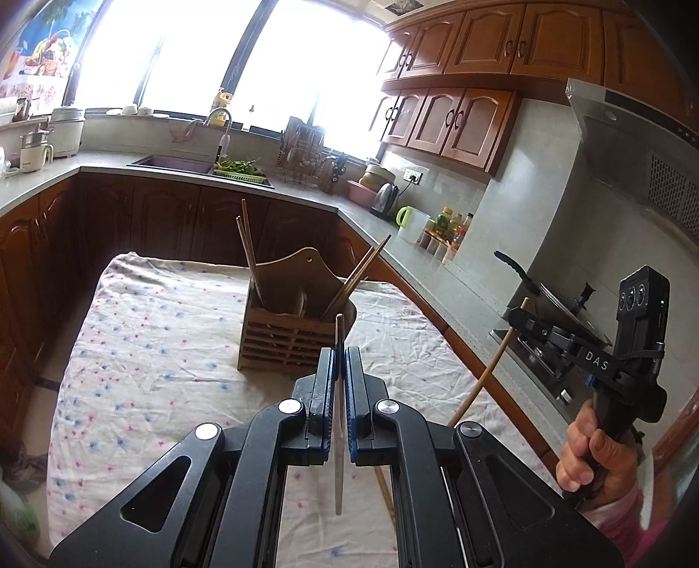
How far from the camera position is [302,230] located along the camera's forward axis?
1.406m

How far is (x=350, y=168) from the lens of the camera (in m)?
1.828

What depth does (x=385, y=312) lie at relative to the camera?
0.691 m

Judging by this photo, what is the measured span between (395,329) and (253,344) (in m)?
0.382

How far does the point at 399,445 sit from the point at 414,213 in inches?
50.88

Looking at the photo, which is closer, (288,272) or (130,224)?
(288,272)

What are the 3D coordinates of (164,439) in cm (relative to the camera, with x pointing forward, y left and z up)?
(22.8, 19.9, -17.6)

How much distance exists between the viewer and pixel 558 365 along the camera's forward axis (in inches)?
22.12

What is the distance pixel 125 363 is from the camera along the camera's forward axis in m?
0.281

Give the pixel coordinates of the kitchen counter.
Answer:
[420, 262]

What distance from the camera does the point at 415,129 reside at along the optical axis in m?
1.288

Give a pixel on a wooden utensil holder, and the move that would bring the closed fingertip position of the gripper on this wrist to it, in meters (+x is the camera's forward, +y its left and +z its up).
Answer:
(290, 330), offset (0.224, 0.061, -0.024)

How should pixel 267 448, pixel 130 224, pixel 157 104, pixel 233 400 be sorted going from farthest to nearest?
pixel 157 104, pixel 130 224, pixel 233 400, pixel 267 448

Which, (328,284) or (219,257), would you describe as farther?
(219,257)

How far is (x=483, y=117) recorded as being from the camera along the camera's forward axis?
0.888 m

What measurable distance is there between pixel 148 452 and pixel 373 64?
2.350 meters

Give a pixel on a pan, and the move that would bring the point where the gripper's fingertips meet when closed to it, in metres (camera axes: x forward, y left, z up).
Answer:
[555, 302], offset (0.425, -0.598, -0.007)

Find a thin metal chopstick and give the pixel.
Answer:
[339,437]

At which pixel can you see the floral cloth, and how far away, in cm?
(152, 350), 32.6 cm

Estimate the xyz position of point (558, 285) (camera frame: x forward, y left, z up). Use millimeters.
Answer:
(800, -881, 5)

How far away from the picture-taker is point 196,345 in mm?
374

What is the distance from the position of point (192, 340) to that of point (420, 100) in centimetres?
162.2

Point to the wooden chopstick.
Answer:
(485, 376)
